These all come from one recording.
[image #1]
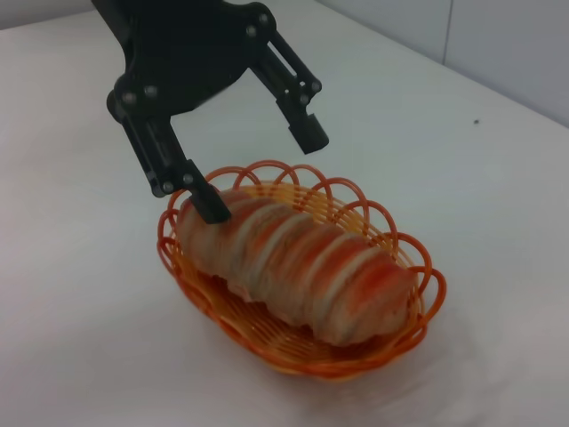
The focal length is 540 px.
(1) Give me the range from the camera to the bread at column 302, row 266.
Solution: 0.260 m
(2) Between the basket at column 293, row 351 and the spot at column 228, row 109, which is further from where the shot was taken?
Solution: the spot at column 228, row 109
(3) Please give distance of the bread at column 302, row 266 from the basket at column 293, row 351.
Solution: 0.054 m
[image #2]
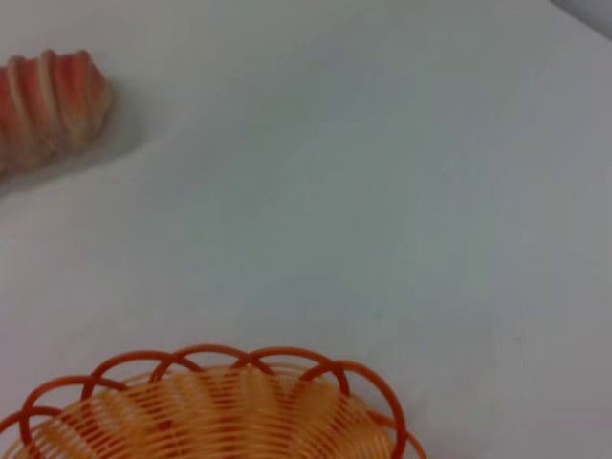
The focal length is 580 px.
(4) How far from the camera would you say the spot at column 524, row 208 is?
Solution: 0.305 m
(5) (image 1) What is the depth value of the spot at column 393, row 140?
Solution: 0.470 m
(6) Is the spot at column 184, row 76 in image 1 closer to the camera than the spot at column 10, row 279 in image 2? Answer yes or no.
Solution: yes
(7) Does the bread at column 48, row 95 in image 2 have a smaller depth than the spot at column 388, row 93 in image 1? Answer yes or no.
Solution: yes
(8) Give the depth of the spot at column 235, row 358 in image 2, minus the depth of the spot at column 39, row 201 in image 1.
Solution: -0.151 m
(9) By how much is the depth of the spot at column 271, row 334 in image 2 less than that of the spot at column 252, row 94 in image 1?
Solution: 0.274 m
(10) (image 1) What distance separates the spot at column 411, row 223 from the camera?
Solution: 0.380 m
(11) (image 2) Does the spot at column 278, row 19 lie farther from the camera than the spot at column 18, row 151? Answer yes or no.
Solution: yes
